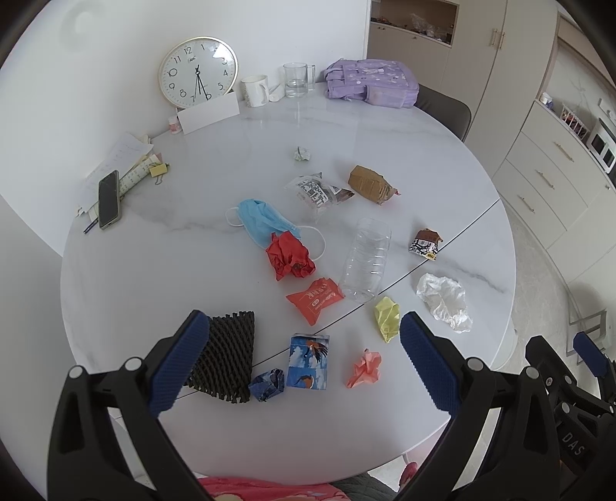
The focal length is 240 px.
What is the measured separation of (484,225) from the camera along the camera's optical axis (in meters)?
0.416

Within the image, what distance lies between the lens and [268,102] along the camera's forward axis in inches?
26.95

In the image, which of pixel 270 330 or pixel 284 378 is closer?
pixel 284 378

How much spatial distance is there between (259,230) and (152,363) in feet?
1.018

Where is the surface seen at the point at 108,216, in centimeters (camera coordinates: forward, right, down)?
(43.3, -47.9, -8.6)

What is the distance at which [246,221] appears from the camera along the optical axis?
0.396 meters

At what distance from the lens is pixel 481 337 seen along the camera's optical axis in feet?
0.985

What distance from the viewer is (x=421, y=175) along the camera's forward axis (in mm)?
487

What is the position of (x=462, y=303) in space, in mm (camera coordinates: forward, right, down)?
(327, 268, 88)

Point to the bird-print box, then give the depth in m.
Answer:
(309, 362), 0.273 m

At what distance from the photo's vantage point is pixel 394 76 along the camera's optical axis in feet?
2.021

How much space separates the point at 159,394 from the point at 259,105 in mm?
811

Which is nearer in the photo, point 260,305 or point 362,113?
point 260,305

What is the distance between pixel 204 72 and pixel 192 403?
32.55 inches

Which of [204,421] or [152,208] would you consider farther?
[152,208]

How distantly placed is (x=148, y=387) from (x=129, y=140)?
0.838 metres

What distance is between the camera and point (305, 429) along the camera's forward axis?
25.5 centimetres

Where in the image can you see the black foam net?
(227, 358)

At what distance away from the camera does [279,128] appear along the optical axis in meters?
0.586
